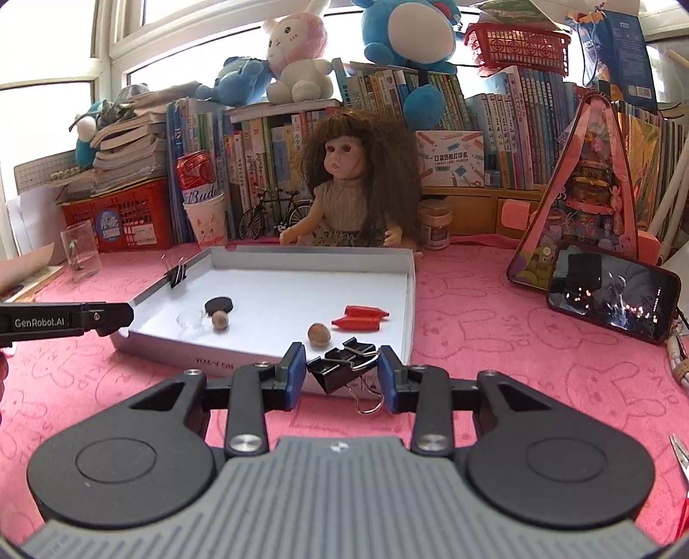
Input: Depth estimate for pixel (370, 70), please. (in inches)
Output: 20.2 in or so.
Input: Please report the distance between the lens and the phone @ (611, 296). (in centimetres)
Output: Estimated at 25.8 cm.
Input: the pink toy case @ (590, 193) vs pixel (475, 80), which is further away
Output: I'd go with pixel (475, 80).
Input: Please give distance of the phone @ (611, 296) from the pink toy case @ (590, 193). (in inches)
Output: Best guess: 4.7 in.
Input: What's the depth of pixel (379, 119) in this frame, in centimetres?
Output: Looks like 41.3 cm.
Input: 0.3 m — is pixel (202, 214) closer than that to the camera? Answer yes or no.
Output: no
